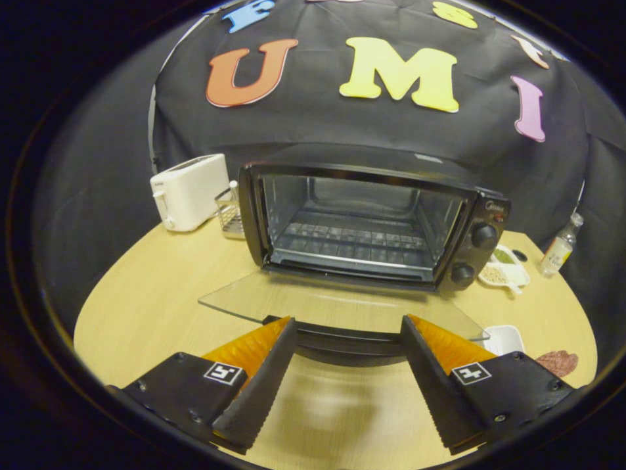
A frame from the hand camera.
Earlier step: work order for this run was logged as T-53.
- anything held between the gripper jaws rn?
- no, nothing held
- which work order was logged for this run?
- The work order was logged as T-53.
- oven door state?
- open, folded down
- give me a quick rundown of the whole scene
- A gripper with two jaws faces a toaster oven on a light wood table. A white toaster is off to the left, with white dishes, a clear bottle and a reddish-brown item on the right. Big colored letters hang on a black cloth behind it all.
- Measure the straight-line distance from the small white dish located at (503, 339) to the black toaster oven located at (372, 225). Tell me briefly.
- I get 13.3 inches.
